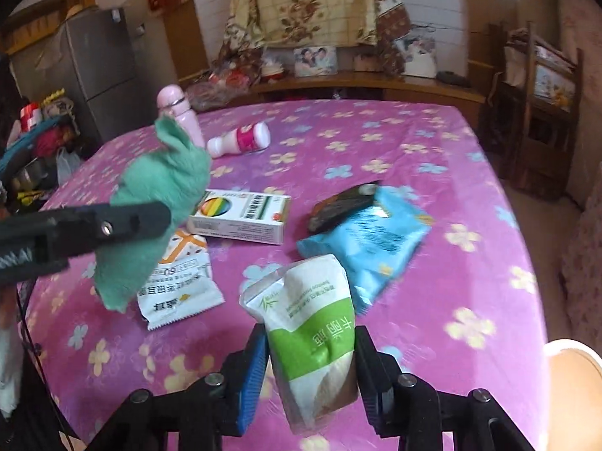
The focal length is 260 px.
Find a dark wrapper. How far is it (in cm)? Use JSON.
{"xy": [341, 208], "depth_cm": 22.0}
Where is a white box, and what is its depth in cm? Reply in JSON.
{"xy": [242, 218], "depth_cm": 24.5}
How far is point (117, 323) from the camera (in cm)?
21.8
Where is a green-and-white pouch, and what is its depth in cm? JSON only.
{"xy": [316, 336], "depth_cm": 10.3}
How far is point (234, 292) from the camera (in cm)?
22.9
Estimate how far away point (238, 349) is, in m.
0.19
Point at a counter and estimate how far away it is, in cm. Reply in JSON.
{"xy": [450, 201], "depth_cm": 27.8}
